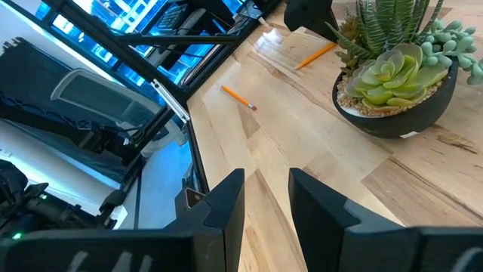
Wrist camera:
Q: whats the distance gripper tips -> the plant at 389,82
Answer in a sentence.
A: The Euclidean distance from the gripper fingertips to the plant at 389,82 is 15.0 cm.
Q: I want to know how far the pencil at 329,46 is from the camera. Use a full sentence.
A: The distance from the camera to the pencil at 329,46 comes out to 40.2 cm.
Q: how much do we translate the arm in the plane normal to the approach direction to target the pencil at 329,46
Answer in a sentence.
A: In the plane perpendicular to the gripper's axis, the tool must move to align with the pencil at 329,46 by 12.7 cm right and 5.4 cm up.
